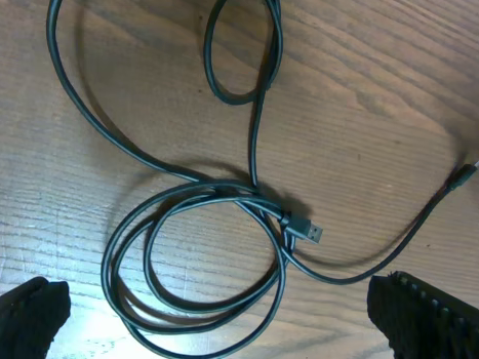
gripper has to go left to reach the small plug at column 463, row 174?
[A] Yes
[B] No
B
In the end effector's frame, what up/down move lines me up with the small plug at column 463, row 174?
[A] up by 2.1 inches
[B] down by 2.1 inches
B
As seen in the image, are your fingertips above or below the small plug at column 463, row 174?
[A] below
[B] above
A
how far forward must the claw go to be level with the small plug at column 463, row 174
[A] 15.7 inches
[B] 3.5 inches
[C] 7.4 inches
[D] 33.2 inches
C
